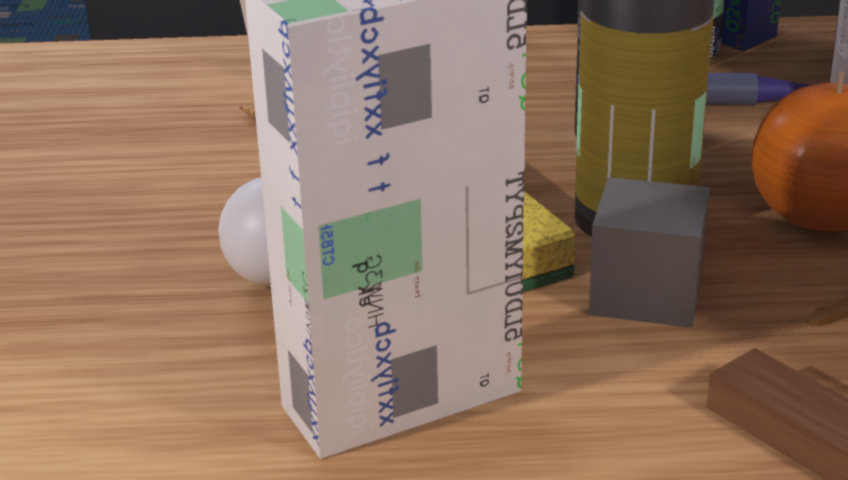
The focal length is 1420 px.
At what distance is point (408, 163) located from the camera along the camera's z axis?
0.50 metres

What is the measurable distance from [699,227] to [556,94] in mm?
246

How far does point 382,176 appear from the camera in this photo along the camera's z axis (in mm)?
500

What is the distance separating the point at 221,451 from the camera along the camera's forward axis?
0.55 m

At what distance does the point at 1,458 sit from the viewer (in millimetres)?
551

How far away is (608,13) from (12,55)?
0.44m

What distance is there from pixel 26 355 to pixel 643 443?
0.867ft

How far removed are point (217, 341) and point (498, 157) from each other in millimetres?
169

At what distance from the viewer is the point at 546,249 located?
640 millimetres

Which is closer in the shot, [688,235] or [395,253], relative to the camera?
[395,253]

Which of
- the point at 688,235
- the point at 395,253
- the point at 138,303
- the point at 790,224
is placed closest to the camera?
the point at 395,253

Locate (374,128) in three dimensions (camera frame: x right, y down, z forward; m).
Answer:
(-0.017, -0.038, 0.489)

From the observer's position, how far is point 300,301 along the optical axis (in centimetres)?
51.7

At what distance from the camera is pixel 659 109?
641 millimetres

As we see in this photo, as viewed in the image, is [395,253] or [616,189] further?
[616,189]

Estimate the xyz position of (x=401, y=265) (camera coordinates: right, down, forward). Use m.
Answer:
(-0.008, 0.009, 0.522)

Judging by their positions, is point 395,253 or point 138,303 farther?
point 138,303

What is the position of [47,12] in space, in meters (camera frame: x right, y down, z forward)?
(-0.913, -0.551, 3.453)

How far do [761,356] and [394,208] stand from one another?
16.8 cm

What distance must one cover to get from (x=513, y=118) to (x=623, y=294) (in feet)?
0.44

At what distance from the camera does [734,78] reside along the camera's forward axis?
2.633 feet

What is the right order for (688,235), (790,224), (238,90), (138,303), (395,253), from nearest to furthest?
(395,253) → (688,235) → (138,303) → (790,224) → (238,90)

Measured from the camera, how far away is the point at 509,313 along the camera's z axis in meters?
0.56
